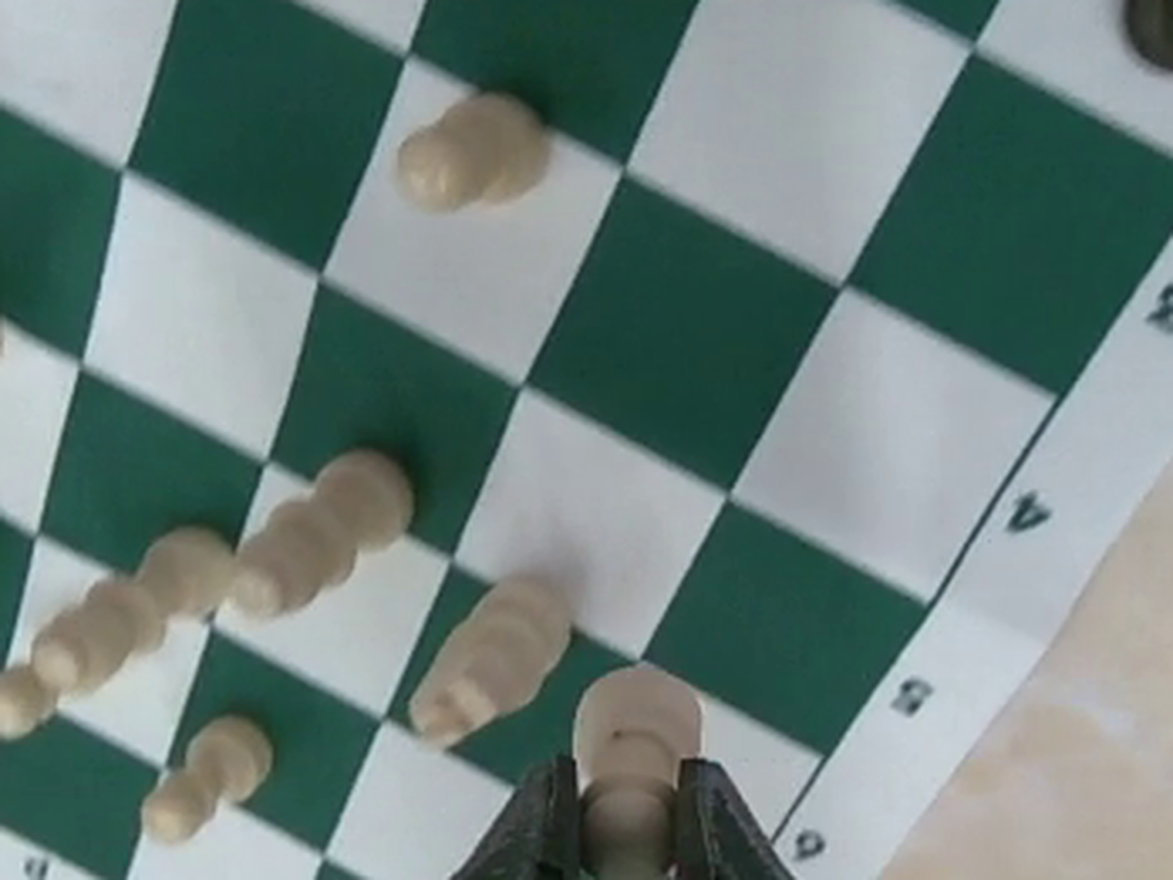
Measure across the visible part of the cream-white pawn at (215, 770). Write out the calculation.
True span ≈ 2.8 cm
Endpoints: (151, 836), (258, 728)
Span in the image = √((258 − 151)² + (836 − 728)²) = 152 px
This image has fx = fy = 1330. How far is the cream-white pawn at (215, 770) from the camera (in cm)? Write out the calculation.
Depth = focal length × true span / span in the image = 1330 × 2.8 / 152 = 24.5 cm
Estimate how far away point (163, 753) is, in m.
0.265
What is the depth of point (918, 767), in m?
0.227
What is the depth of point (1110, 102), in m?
0.180
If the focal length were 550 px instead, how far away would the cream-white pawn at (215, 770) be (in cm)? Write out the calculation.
Depth = focal length × true span / span in the image = 550 × 2.8 / 152 = 10.1 cm
